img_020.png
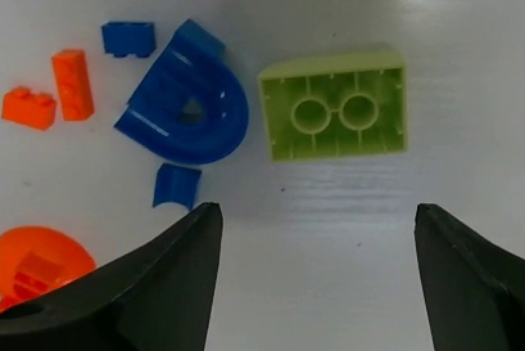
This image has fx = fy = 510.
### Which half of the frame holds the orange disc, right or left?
Left.

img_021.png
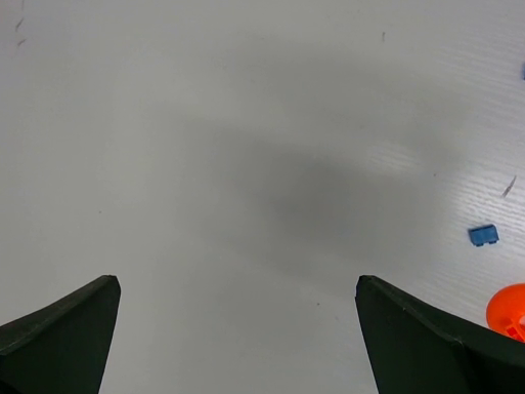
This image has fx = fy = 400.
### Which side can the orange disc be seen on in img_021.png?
Right.

